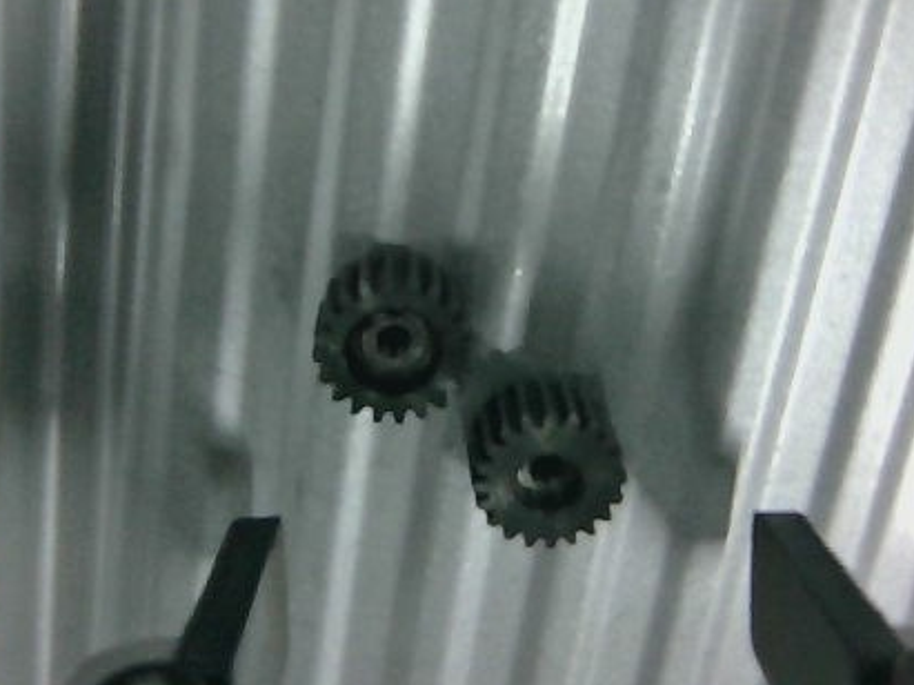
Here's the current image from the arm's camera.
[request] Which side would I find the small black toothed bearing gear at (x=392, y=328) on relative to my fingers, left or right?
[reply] Left.
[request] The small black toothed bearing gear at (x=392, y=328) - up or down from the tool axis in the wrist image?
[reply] Up, in the camera frame.
